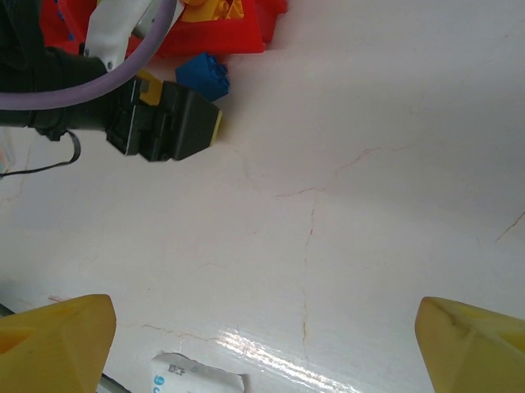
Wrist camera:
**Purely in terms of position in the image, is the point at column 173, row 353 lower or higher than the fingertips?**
Lower

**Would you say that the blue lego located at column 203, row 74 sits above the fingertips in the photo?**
Yes

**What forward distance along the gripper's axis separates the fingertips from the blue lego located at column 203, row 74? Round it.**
0.25 m

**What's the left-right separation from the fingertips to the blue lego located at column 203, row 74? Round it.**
Left by 0.06 m

